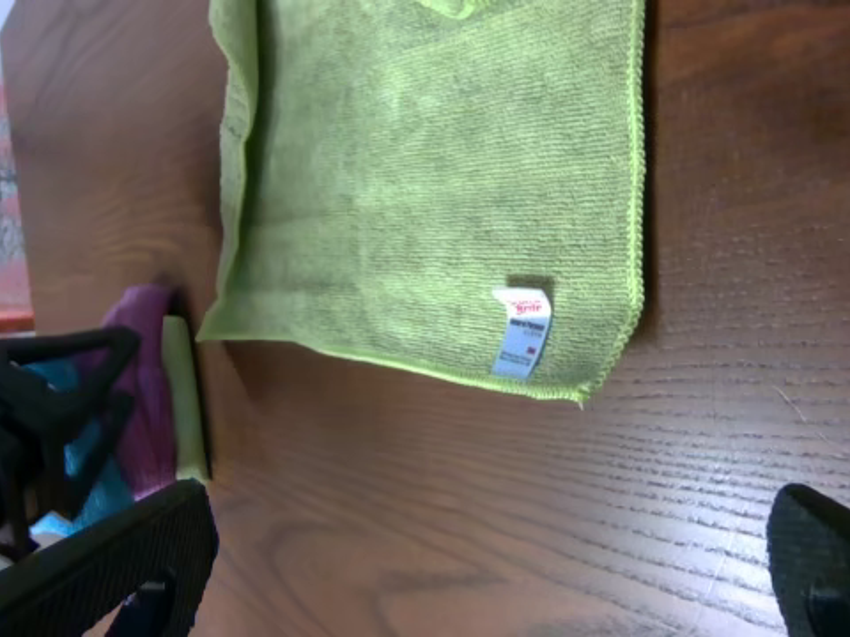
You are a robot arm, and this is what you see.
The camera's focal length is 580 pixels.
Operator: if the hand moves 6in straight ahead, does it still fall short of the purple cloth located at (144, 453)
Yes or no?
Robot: Yes.
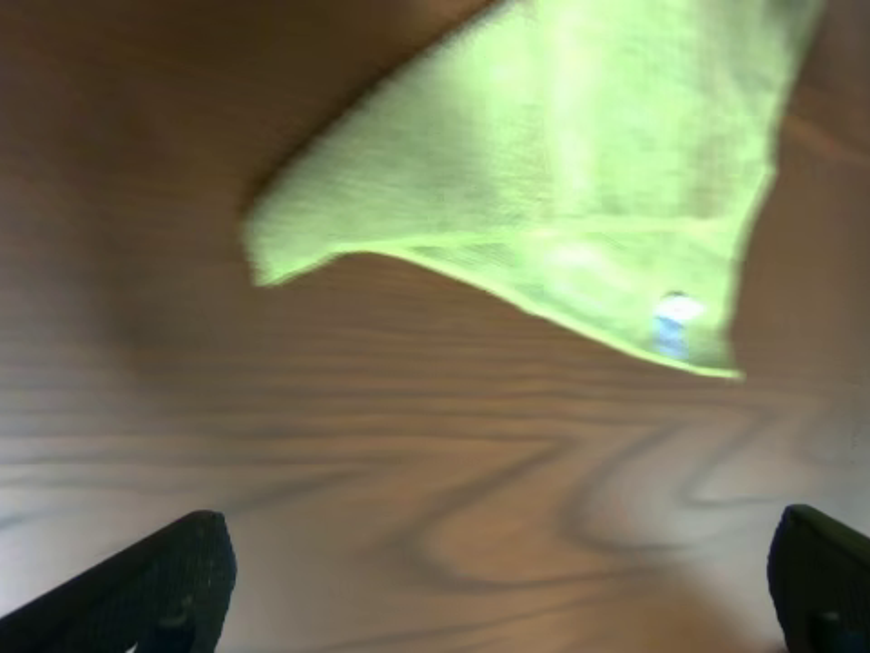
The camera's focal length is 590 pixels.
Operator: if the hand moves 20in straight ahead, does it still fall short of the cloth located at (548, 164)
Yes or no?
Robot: No.
